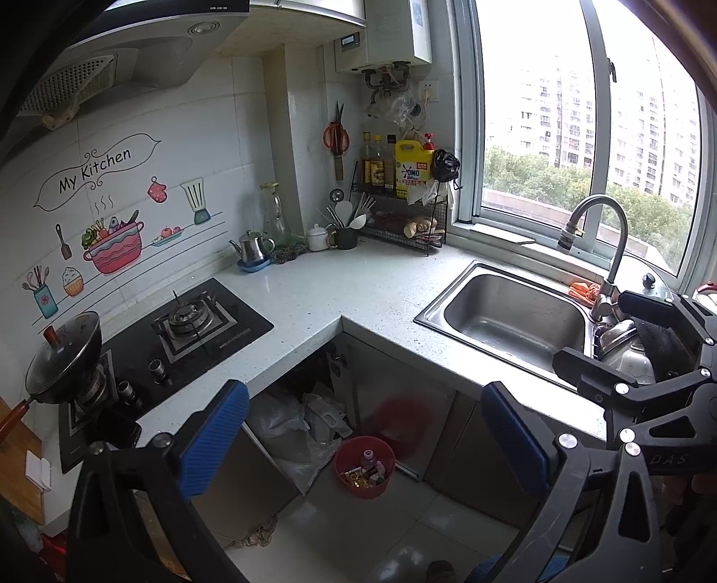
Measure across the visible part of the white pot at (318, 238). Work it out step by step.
Physical size: about 10.4 cm
Edge pixels: (315, 223), (318, 251)
Size in the image = sqrt((318 - 315)^2 + (251 - 223)^2) = 28 px
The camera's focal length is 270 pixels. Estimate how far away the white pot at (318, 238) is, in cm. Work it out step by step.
Distance = focal length * physical size / size in the image = 270 * 10.4 / 28 = 100.3 cm
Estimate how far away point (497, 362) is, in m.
0.510
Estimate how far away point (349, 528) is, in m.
0.815
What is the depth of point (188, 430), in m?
0.071
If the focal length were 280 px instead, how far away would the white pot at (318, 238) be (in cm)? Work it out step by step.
Distance = focal length * physical size / size in the image = 280 * 10.4 / 28 = 104.0 cm
